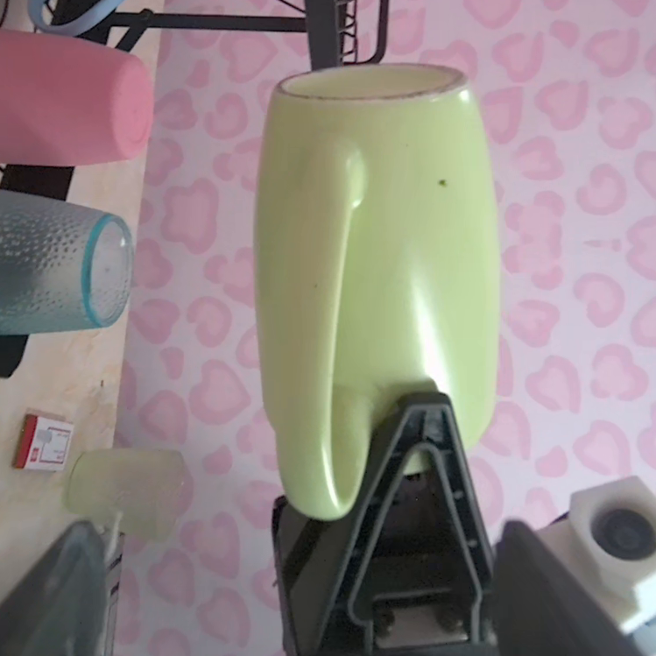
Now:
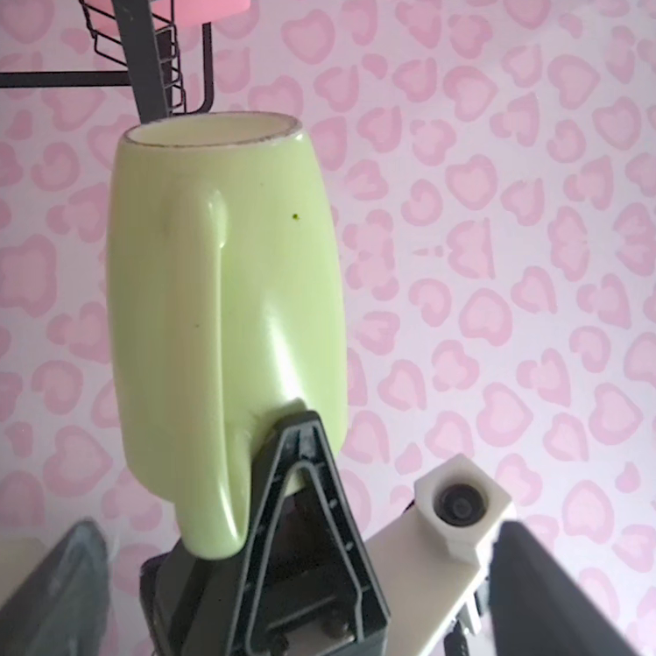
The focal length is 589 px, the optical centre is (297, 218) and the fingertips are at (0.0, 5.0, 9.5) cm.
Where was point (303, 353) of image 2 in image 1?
[447, 330]
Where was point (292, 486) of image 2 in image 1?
[414, 466]
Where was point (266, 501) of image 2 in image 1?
[383, 474]
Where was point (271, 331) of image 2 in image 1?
[416, 302]
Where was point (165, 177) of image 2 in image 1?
[308, 129]
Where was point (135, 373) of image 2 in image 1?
[267, 322]
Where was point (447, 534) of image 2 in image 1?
[602, 562]
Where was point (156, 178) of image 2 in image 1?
[299, 129]
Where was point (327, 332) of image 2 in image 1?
[475, 313]
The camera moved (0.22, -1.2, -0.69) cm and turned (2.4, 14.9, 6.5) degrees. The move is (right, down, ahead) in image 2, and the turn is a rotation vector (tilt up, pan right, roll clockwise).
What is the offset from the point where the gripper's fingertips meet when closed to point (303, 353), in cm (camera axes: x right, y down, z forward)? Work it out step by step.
Same point in image 1: (447, 330)
Lens distortion: small, but non-square pixels can throw off triangulation
Depth by eye ≈ 17.7 cm
Right of the camera ≈ 0.2 cm
Down from the camera ≈ 3.8 cm
From the fingertips = (right, down, depth) − fingertips = (0.2, 3.8, 17.7) − (0.0, 5.0, 9.5) = (0.2, -1.2, 8.2) cm
Would closing now pinch that exact spot? no
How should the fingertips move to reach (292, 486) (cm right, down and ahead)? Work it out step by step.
Same point in image 1: (414, 466)
Lens distortion: small, but non-square pixels can throw off triangulation
Depth by eye ≈ 18.1 cm
Right of the camera ≈ -0.1 cm
Down from the camera ≈ 7.7 cm
From the fingertips = (right, down, depth) − fingertips = (-0.1, 7.7, 18.1) − (0.0, 5.0, 9.5) = (-0.1, 2.7, 8.6) cm
Would closing now pinch that exact spot? no
